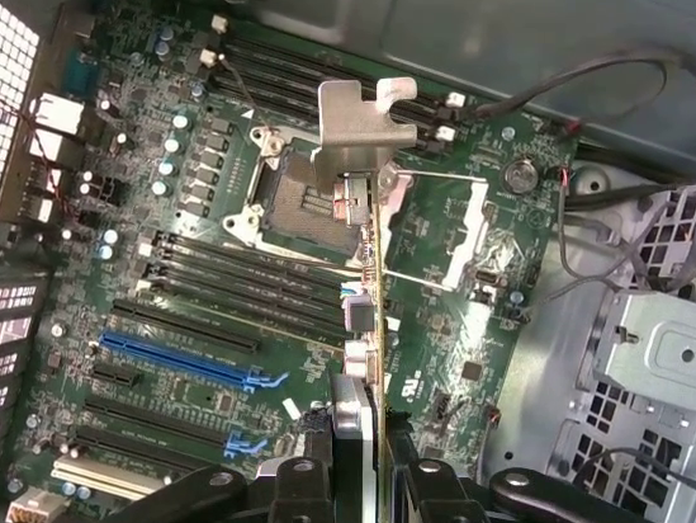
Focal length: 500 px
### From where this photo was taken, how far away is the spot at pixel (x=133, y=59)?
It's roughly 29.9 centimetres from the lens.

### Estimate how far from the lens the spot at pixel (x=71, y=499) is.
29.2 centimetres from the camera.

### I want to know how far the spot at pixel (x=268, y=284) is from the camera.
Its depth is about 30.0 centimetres.

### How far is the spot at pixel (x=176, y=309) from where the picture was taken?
The camera is 29.7 centimetres from the spot at pixel (x=176, y=309).

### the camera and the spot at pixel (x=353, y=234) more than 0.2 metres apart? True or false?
true

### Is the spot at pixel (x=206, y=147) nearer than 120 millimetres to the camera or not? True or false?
false

